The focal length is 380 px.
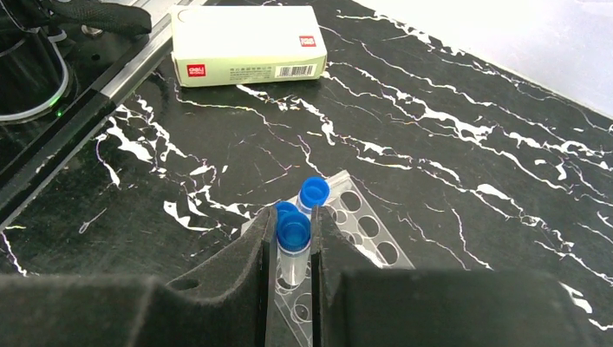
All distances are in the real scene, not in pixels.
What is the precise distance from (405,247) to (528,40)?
29.0 cm

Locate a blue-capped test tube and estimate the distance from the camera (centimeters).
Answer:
(294, 233), 13.4 centimeters

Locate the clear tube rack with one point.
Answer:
[368, 229]

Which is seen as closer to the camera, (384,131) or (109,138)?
(109,138)

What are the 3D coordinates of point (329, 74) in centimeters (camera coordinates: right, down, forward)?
(2.0, -8.6, 32.5)

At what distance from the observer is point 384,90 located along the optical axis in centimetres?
32.7

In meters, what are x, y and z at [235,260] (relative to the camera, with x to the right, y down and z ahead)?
(-0.017, 0.021, 0.090)

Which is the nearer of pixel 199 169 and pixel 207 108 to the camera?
pixel 199 169

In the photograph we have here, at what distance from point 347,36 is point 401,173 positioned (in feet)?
0.48

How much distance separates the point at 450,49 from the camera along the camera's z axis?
36.9 centimetres

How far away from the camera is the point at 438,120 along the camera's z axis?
1.054 feet

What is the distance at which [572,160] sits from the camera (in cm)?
32.7

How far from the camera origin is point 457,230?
0.896 ft

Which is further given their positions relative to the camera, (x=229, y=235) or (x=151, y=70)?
(x=151, y=70)

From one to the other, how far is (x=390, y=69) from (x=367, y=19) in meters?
0.07

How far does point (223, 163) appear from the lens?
0.876 ft

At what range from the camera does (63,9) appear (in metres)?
0.21

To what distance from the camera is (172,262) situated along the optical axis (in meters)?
0.23

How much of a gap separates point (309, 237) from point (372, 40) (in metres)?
0.28
